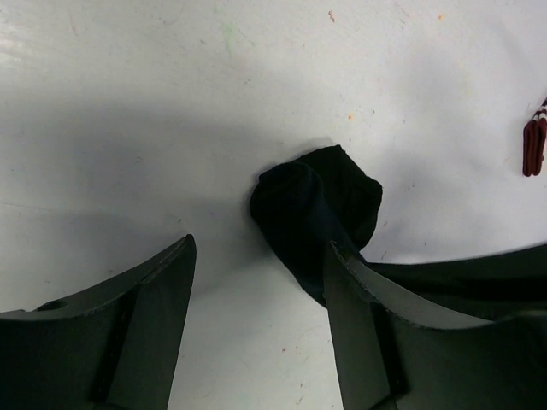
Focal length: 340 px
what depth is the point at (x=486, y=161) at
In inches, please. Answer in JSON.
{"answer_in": 13.3}

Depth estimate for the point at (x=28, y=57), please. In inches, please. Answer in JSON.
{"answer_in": 4.2}

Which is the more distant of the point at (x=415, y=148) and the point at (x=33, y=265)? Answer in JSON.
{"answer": "point at (x=415, y=148)"}

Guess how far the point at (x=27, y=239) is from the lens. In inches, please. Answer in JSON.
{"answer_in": 4.7}

